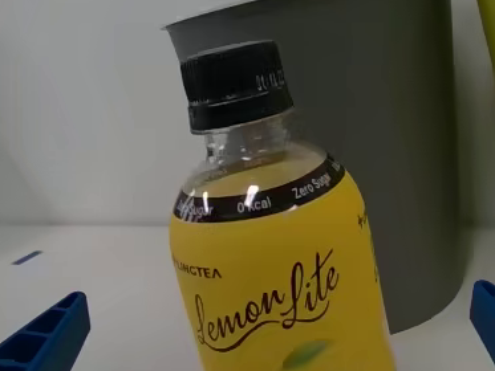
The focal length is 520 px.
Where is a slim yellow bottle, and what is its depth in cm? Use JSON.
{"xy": [275, 263], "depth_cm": 13.8}
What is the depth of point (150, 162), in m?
0.642
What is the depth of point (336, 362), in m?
0.147
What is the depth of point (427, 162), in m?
0.323
